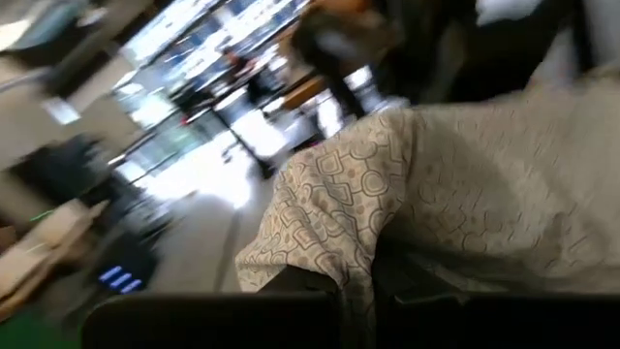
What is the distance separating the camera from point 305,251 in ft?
0.24

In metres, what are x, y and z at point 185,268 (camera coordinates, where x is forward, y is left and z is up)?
(2.887, 1.180, -0.838)

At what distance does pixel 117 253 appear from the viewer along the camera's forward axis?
2.98 meters

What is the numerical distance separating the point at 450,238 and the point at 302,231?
0.07 m

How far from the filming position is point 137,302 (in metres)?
0.03

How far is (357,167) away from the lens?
91 mm

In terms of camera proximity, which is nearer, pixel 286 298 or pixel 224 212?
pixel 286 298

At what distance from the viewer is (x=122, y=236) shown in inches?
122.59

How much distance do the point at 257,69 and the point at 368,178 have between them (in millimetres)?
3844

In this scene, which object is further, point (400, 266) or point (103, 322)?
point (400, 266)

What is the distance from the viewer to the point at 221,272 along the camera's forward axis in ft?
8.13

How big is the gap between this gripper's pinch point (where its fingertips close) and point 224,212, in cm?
327.3

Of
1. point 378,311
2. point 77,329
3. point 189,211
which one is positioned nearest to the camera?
point 378,311

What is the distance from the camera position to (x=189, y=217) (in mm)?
3723

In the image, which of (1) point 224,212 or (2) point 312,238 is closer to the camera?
(2) point 312,238

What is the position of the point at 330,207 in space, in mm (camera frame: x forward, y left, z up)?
(84, -5, -8)

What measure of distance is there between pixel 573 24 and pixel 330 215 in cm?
60.1

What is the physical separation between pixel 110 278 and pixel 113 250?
27.2cm

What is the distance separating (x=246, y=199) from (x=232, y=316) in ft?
10.49

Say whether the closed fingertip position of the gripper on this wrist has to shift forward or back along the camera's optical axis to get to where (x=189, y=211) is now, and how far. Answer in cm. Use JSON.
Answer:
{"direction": "forward", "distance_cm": 374.2}

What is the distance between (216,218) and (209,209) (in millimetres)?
318

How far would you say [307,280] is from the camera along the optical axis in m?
0.06

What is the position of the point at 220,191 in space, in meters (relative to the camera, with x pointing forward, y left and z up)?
(3.712, 1.098, -0.167)

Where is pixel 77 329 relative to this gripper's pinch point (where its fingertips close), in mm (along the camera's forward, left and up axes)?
(2428, 1943, -1222)

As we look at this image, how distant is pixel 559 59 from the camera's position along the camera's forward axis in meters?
0.51

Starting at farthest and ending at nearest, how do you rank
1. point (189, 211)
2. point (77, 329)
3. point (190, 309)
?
point (189, 211), point (77, 329), point (190, 309)
